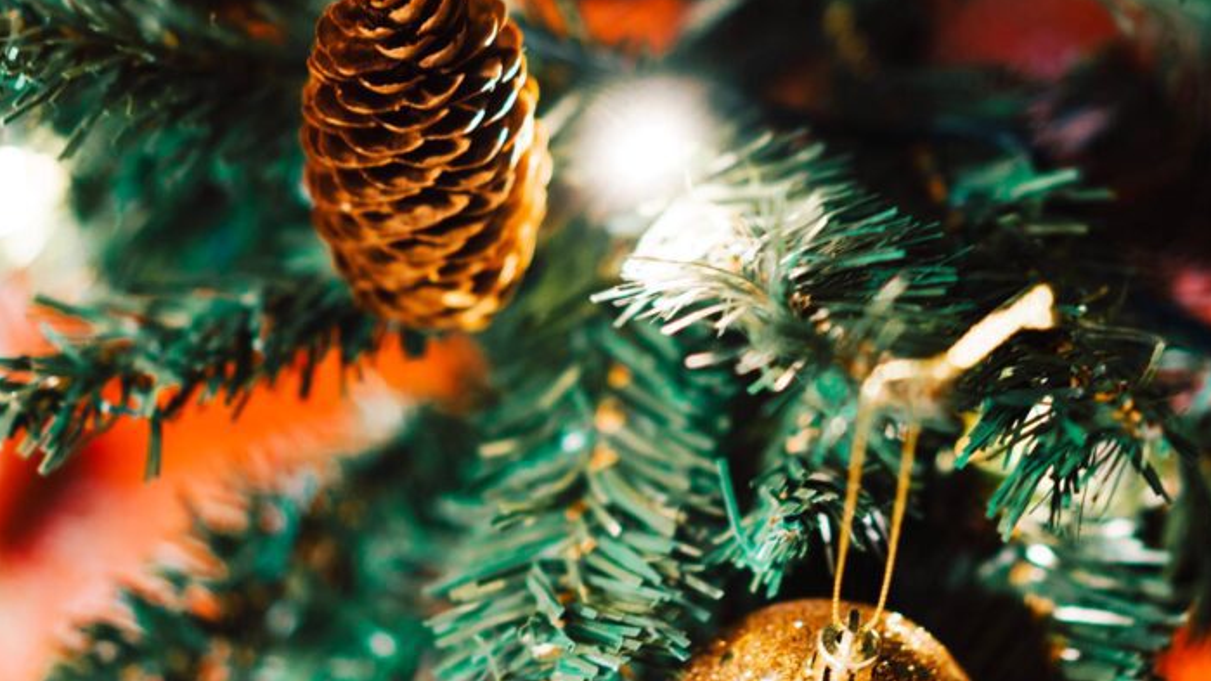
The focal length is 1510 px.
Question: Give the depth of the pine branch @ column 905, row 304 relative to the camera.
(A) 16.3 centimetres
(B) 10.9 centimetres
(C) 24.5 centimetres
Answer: C

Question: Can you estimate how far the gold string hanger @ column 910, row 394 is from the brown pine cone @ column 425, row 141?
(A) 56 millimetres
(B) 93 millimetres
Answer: B

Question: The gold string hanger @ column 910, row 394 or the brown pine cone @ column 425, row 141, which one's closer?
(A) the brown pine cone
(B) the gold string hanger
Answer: B

